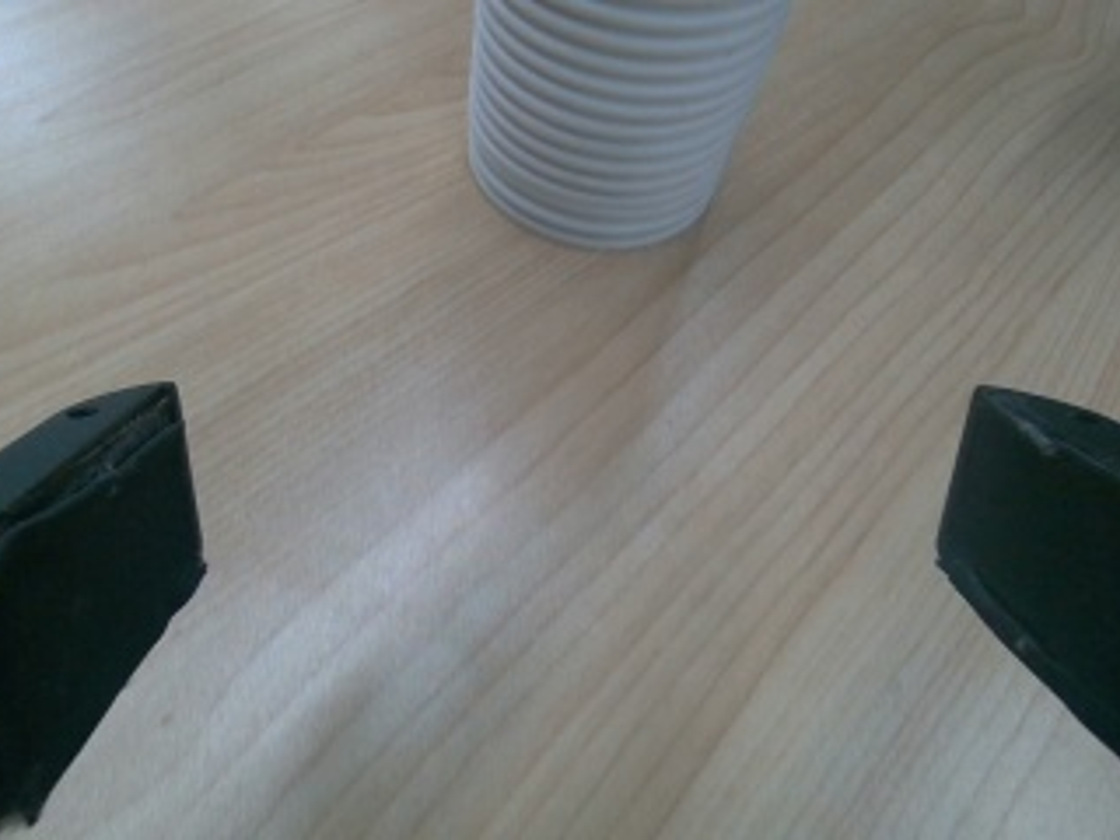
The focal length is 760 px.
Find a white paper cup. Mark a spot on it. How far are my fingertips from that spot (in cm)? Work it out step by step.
Where the fingertips would meet: at (589, 433), depth ~ 11.2 cm
White paper cup: at (617, 82), depth ~ 16.1 cm
Forward = object depth - fingertip depth = 16.1 - 11.2 = 4.9 cm
Right of the fingertips ~ 1.1 cm
Down from the fingertips ~ -7.4 cm
Straight-line distance = sqrt(forward**2 + right**2 + down**2) = sqrt(4.9**2 + 1.1**2 + (-7.4)**2) = 8.9 cm
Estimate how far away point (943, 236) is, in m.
0.22
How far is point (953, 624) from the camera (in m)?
0.16
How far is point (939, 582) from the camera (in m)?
0.16
